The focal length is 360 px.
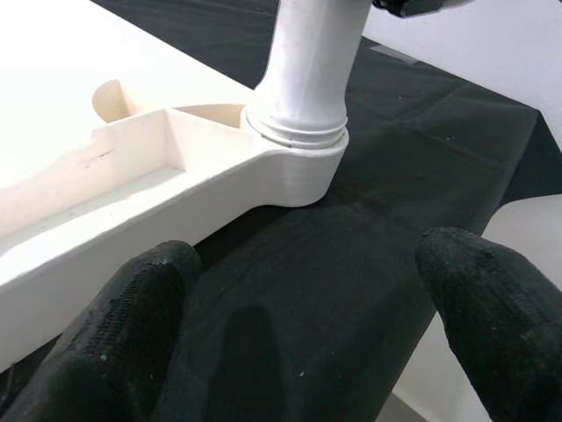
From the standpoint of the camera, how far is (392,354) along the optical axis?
0.15m

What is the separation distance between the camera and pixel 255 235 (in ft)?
0.59

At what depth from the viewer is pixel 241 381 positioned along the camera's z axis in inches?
5.05

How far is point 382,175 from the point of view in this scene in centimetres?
24.5

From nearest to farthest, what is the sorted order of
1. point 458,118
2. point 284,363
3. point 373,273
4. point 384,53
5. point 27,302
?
point 27,302, point 284,363, point 373,273, point 458,118, point 384,53

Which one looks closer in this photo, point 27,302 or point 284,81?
point 27,302

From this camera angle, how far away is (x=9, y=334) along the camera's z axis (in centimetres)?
10.6

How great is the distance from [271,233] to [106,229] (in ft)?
0.28

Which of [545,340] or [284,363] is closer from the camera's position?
[545,340]

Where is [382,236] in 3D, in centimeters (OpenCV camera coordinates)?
(5.4, 1.5, 19.7)

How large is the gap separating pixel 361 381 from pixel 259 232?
0.272 ft

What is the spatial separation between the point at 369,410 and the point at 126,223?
111 millimetres

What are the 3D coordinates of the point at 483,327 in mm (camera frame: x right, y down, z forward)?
(40, 24, 71)

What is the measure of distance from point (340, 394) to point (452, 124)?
289mm

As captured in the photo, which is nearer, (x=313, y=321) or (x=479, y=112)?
(x=313, y=321)

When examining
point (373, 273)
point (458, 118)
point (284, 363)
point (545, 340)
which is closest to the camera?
point (545, 340)

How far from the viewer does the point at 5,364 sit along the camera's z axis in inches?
4.39

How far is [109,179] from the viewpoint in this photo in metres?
0.17

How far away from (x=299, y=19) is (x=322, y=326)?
0.412 ft

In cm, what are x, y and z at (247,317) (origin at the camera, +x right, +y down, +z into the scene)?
(-1.5, 4.5, 14.7)

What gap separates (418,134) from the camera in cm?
30.7

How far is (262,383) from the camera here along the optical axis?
129mm

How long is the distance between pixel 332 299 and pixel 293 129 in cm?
7.9
